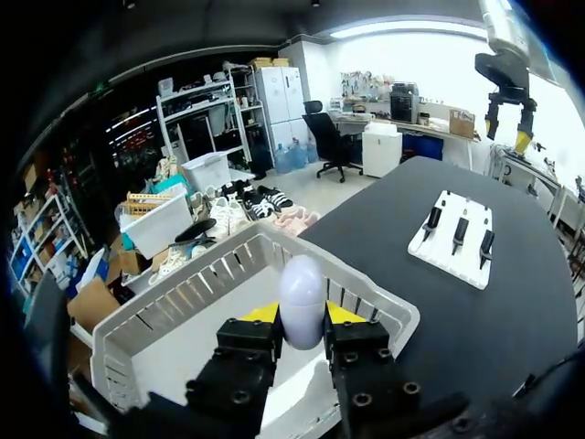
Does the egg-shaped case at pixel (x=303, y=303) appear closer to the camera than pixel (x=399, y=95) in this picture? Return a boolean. True
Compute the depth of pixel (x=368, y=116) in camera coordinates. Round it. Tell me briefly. 2.6 meters, roughly.
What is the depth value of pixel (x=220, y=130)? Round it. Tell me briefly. It's roughly 2.8 meters from the lens.
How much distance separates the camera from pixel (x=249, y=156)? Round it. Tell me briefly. Roughly 2.9 meters from the viewpoint.
